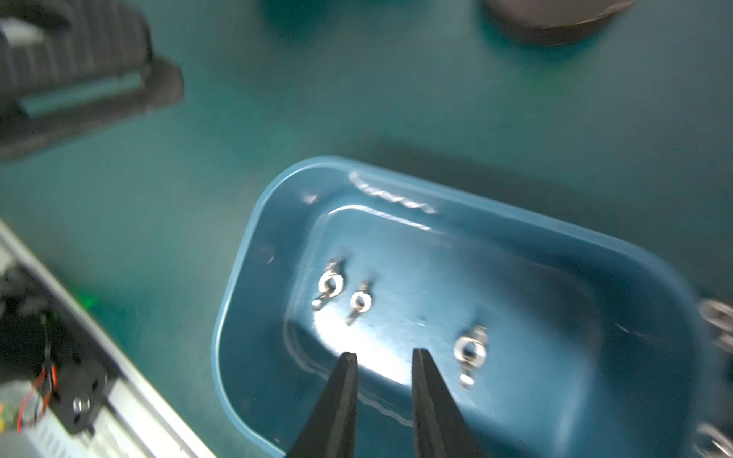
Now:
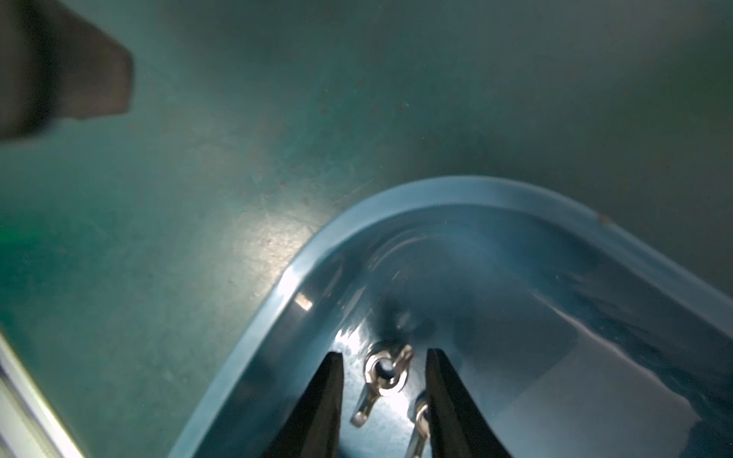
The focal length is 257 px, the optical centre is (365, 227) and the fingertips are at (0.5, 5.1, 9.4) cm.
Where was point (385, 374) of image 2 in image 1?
[331, 287]
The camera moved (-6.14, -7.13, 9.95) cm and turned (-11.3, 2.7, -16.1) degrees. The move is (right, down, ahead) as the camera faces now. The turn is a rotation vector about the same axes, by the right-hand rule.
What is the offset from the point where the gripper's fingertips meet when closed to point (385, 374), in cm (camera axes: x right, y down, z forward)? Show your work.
In image 1: (331, 287)
Lens distortion: small
Corrected for the turn = (331, 287) rotated by (11.3, -2.7, 16.1) degrees = (311, 223)
Parallax in y = 223 - 374 = -151 px
Pixels from centre = 223 - 227 = -4 px
Depth = (focal length * move down - pixels from centre * move ahead) / parallax = (257 * (-7.13) - (-4) * 9.95) / (-151) = (-1832.41 - (-39.8)) / (-151) = -1792.61 / (-151) = 11.9 cm
Right of the camera: about 0.9 cm
Down from the camera: about 6.4 cm
Offset = (right, down, depth) - fingertips = (0.9, 6.4, 11.9) - (0.5, 5.1, 9.4) = (0.4, 1.3, 2.5) cm
Would closing now pinch that exact spot? no
